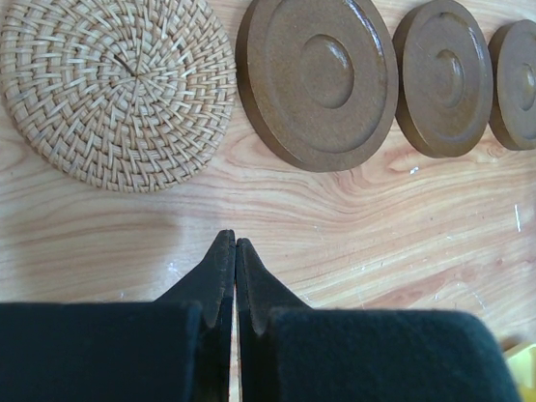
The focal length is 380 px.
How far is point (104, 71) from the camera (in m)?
0.152
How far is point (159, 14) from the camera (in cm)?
16.1
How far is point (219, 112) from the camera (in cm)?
17.7
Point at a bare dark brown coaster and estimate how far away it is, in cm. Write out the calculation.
Pixel: (515, 43)
Edge pixels: (514, 23), (514, 149)
Size in pixels = 149 − 23 = 126 px
True size ≈ 10.2 cm
Distance from the camera = focal length × true size / size in pixels = 380 × 10.2 / 126 = 30.8 cm
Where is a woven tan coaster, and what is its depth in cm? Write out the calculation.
Pixel: (118, 62)
Edge pixels: (1, 76), (235, 76)
Size in pixels = 235 − 1 = 234 px
True size ≈ 9.7 cm
Distance from the camera = focal length × true size / size in pixels = 380 × 9.7 / 234 = 15.8 cm
